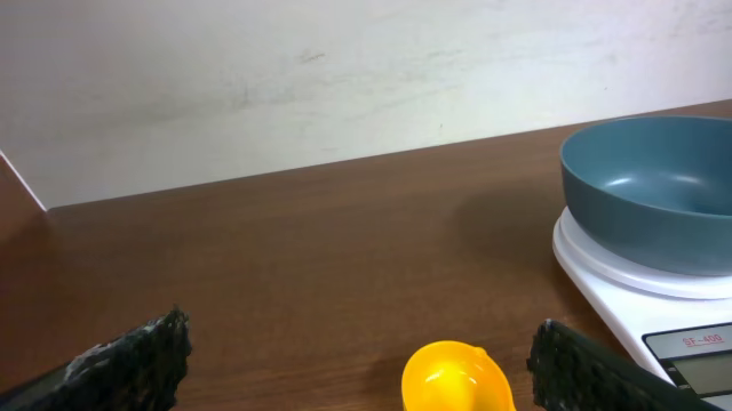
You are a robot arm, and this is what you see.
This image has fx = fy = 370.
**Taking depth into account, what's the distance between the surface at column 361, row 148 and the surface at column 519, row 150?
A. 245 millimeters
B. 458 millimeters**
A. 245 millimeters

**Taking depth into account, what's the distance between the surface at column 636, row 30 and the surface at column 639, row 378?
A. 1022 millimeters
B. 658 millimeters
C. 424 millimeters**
B. 658 millimeters

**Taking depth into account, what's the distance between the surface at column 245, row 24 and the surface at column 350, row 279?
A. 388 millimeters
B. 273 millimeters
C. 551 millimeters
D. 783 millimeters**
A. 388 millimeters

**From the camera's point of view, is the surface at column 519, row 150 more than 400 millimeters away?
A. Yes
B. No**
A. Yes

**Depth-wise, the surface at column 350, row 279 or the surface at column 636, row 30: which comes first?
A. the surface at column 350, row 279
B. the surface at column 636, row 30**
A. the surface at column 350, row 279

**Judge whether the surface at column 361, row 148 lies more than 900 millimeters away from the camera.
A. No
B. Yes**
A. No

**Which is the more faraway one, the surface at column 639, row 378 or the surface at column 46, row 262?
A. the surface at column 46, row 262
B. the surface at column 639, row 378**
A. the surface at column 46, row 262

